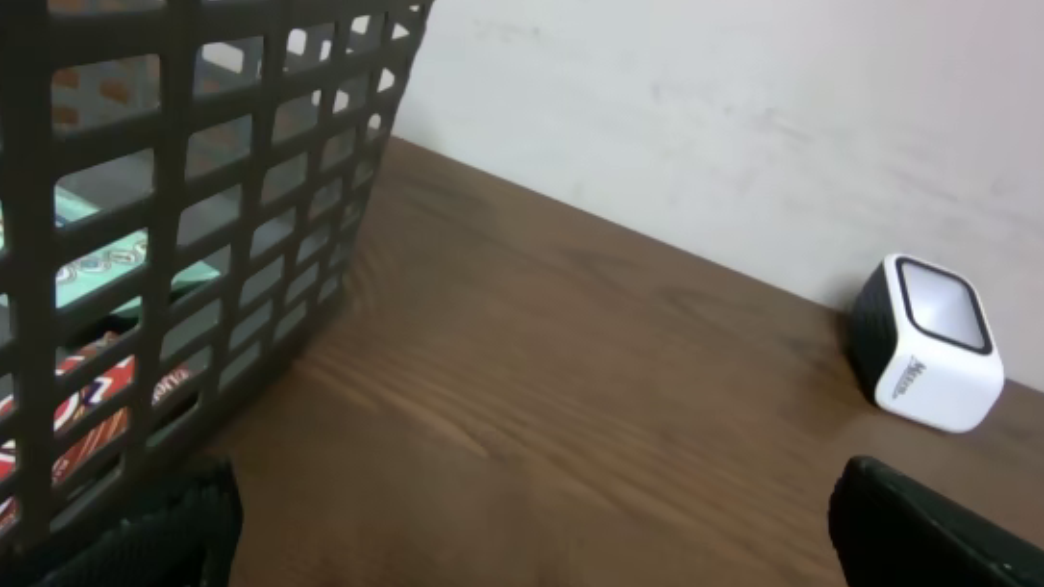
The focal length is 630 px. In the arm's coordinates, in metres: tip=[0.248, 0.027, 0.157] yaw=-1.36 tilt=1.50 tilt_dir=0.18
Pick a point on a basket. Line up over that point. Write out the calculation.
Basket: at (135, 210)
Where the gripper would land: below the image
Gap right in the image ~ -0.092 m
Gap up in the image ~ 0.070 m
Image right, in the arm's axes = (cos(yaw), sin(yaw)) = (cos(-1.36), sin(-1.36)) = (0.209, -0.978)
Image up, in the arm's axes = (-sin(yaw), cos(yaw)) = (0.978, 0.209)
Move = gap right * image right + gap up * image up = -0.092 * (0.209, -0.978) + 0.070 * (0.978, 0.209) = (0.049, 0.105) m
New position = tip + move = (0.248, 0.027) + (0.049, 0.105) = (0.297, 0.132) m
Length of the move = sqrt(0.049**2 + 0.105**2) = 0.116 m
Lined up already (within 0.02 m)? 0.116 >= 0.02, so no
